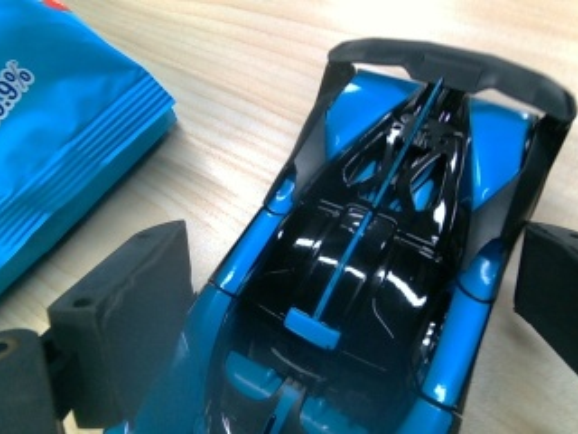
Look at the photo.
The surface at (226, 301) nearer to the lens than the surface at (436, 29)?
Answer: Yes
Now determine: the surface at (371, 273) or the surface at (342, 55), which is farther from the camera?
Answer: surface at (342, 55)
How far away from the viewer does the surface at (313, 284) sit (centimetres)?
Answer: 7.8
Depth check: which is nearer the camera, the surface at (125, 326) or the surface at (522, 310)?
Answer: surface at (125, 326)
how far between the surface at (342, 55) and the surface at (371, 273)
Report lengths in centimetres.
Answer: 6.0
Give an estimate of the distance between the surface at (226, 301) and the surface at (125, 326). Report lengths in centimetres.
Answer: 2.1
